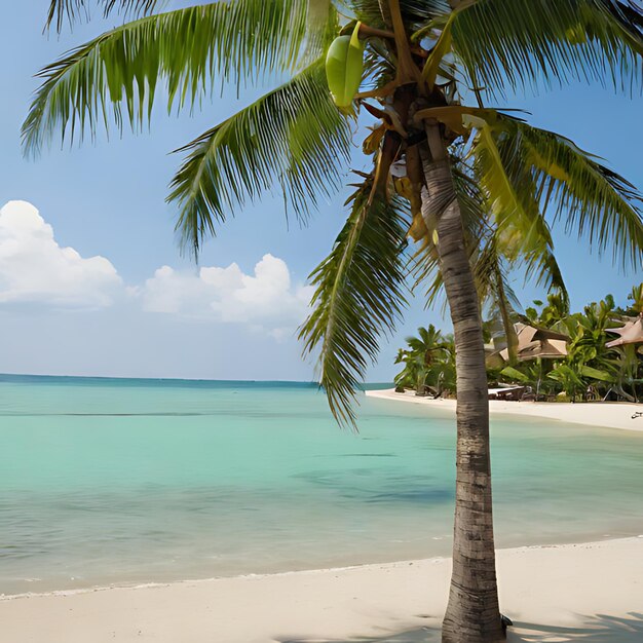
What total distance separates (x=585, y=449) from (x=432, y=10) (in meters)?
18.1

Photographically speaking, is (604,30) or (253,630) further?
(253,630)

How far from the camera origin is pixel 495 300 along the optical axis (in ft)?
20.7

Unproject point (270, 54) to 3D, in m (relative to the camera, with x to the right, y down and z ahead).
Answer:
(-0.33, -1.76, 4.72)

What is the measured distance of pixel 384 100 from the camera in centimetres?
449

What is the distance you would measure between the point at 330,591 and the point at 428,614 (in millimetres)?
1109

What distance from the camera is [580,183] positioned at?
5090mm

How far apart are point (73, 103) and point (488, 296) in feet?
12.2

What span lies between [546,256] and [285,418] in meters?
33.7

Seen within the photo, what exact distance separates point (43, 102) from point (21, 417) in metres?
35.0

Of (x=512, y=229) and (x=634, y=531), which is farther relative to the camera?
(x=634, y=531)

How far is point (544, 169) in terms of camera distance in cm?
514

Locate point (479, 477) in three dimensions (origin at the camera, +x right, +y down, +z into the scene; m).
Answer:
(0.95, 0.93, 4.31)

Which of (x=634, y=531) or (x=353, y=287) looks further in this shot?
(x=634, y=531)

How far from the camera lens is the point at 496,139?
17.0 feet

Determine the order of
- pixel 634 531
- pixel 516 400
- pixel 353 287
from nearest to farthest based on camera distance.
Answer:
pixel 353 287 < pixel 634 531 < pixel 516 400

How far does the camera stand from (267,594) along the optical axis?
6289 millimetres

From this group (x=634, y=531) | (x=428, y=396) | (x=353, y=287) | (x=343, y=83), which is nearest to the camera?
(x=343, y=83)

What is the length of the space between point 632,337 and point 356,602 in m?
24.6

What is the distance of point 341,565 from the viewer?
7867 millimetres

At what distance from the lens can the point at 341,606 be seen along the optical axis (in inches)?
228

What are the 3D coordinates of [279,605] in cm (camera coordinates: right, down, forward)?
(-34, 232, 586)

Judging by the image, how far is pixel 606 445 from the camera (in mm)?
21516
